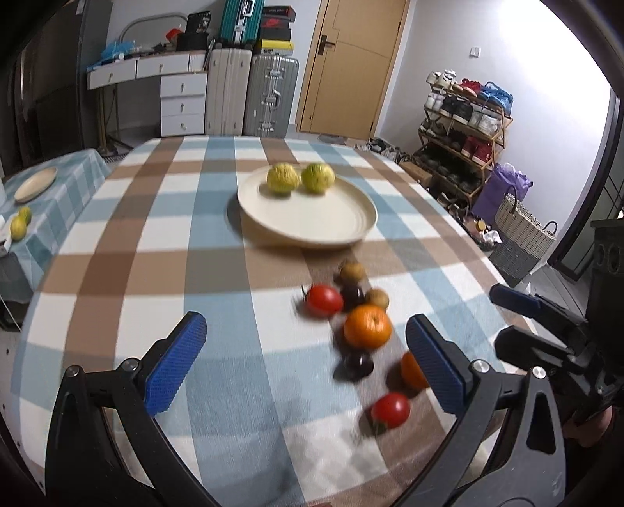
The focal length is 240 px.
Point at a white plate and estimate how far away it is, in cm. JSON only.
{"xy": [339, 217], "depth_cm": 34.7}
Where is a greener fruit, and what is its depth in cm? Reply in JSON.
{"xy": [317, 176], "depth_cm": 35.7}
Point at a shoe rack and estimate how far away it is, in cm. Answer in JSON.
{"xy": [499, 139], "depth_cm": 108.6}
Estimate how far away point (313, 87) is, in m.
1.97
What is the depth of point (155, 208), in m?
0.29
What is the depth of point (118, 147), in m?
1.42
